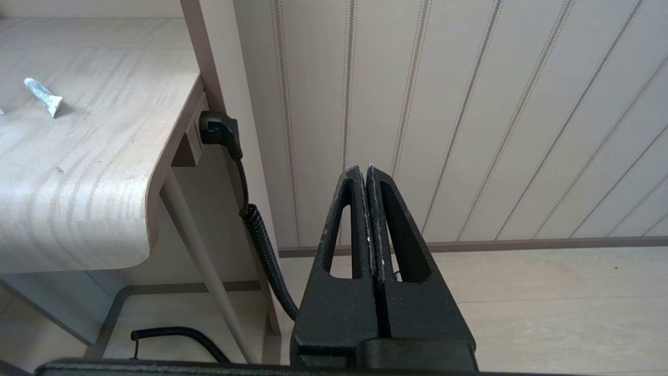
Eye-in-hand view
Q: Along the viewing direction, how far away is the point at (190,125) (centimeters)? Number only.
A: 32.8
Q: From this vantage point, how far off is the point at (284,211) (centimeters)? Number only.
A: 103.7
Q: i need the depth for the point at (165,58)
Use centimeters. Number only.
A: 35.6
Q: depth from camera for the point at (31,197)
Use centimeters. Number only.
A: 24.0
